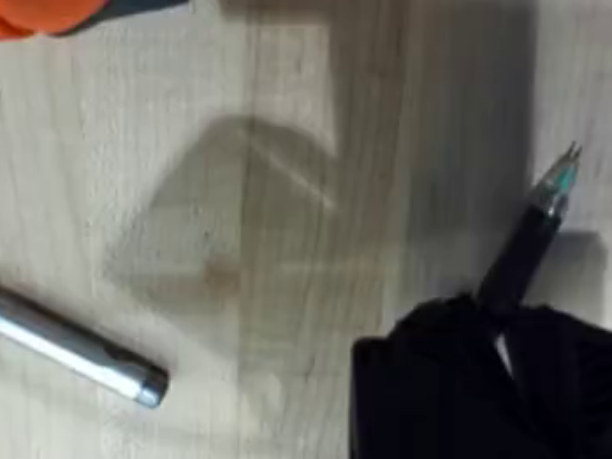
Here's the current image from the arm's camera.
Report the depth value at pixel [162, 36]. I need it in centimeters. Pixel [162, 36] sits about 18.2 cm away.
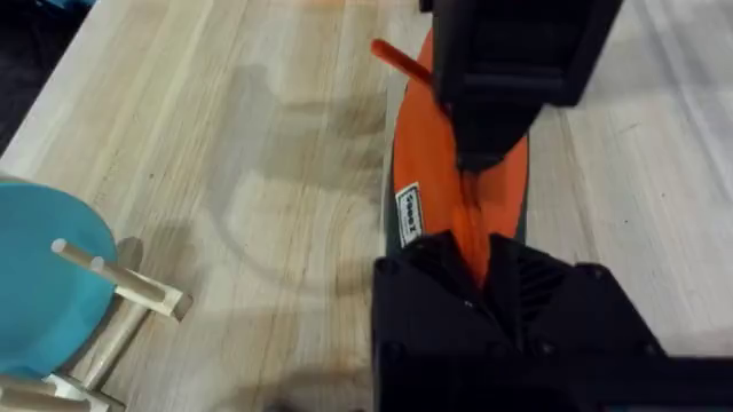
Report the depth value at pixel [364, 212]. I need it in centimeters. Pixel [364, 212] sits about 28.7 cm away.
